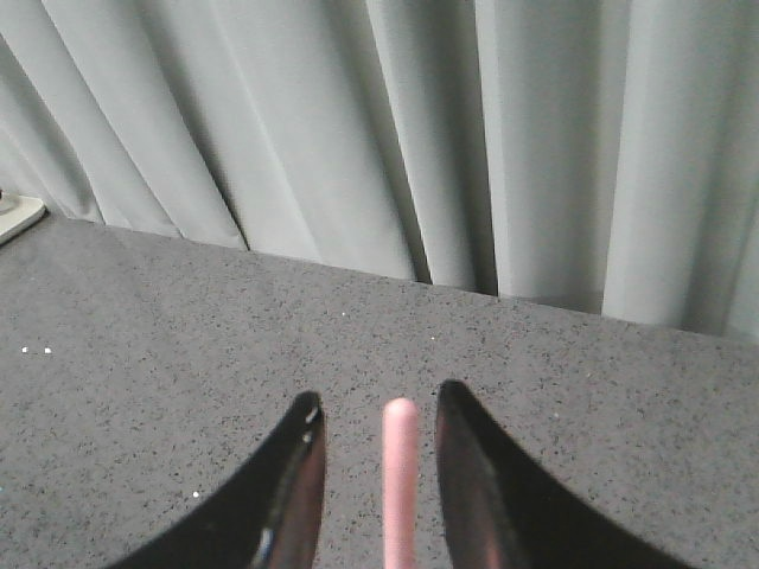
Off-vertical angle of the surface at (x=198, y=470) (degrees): 90 deg
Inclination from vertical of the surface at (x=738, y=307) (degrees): 10 deg
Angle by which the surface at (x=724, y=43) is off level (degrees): 87 deg
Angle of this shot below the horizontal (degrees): 38 deg
